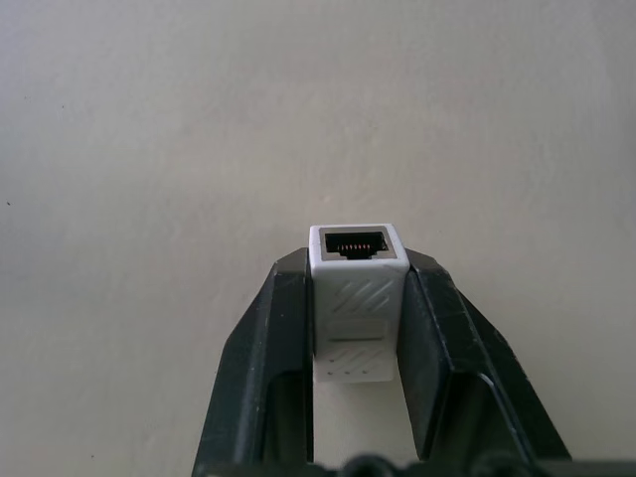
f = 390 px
From where the picture was taken, the white coupler at (358, 304) is about 8 cm away.
Out of the point at (259, 108) and the point at (171, 277), closest to the camera is the point at (171, 277).
Looking through the camera, the point at (311, 113) is about 14 cm away.
The vector from the point at (311, 113) to the white coupler at (358, 304) has a length of 8 cm.
From the viewpoint of this photo, the point at (447, 172) is 13 cm away.
The estimated depth of the point at (154, 348) from the camera is 10 cm.
The point at (84, 242) appears at a camera distance of 11 cm.
